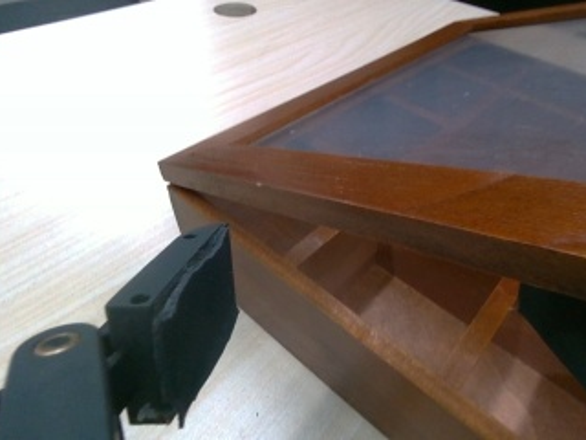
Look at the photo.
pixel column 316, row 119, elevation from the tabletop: 54 mm
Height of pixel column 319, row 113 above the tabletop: 54 mm
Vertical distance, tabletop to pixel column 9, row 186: 0 mm
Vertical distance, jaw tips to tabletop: 82 mm
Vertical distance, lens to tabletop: 168 mm
